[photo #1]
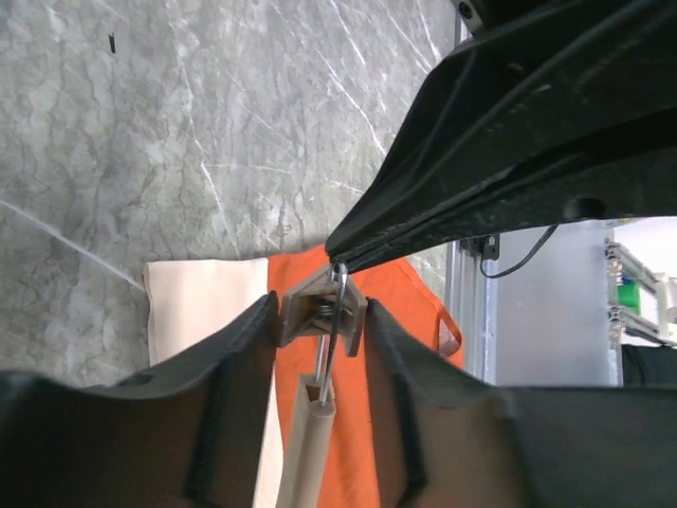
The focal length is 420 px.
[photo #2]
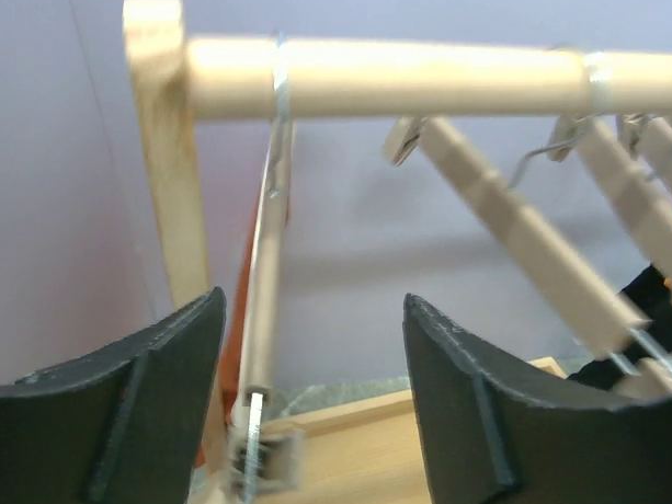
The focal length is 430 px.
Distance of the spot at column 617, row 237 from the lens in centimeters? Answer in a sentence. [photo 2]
The z-distance from the camera to the spot at column 617, row 237 is 59.9 centimeters.
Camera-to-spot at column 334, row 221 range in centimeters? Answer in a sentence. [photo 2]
The spot at column 334, row 221 sits 49.1 centimeters from the camera.
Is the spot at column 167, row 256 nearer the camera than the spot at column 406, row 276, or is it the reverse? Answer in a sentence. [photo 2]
Of the spot at column 167, row 256 and the spot at column 406, row 276, the lower depth value goes to the spot at column 167, row 256.
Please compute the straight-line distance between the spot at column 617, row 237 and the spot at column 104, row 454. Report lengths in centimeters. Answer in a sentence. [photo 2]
The spot at column 104, row 454 lies at a distance from the spot at column 617, row 237 of about 68.4 centimeters.
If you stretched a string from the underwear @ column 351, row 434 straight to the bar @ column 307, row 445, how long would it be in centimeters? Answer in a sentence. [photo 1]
The Euclidean distance from the underwear @ column 351, row 434 to the bar @ column 307, row 445 measures 17.9 centimeters.
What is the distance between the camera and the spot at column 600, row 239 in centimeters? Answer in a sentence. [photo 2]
The spot at column 600, row 239 has a depth from the camera of 59.5 centimeters.
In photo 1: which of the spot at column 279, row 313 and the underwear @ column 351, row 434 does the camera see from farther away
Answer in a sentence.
Of the spot at column 279, row 313 and the underwear @ column 351, row 434, the more distant from the viewpoint is the underwear @ column 351, row 434.
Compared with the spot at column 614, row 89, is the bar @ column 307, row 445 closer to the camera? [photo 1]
nope
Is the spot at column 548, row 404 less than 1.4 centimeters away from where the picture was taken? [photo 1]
nope
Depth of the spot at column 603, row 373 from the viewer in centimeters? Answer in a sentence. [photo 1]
The distance from the camera to the spot at column 603, row 373 is 70.3 centimeters.
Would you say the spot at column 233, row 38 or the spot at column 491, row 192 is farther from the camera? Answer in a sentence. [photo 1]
Comparing the spot at column 233, row 38 with the spot at column 491, row 192, the object at greater depth is the spot at column 233, row 38.
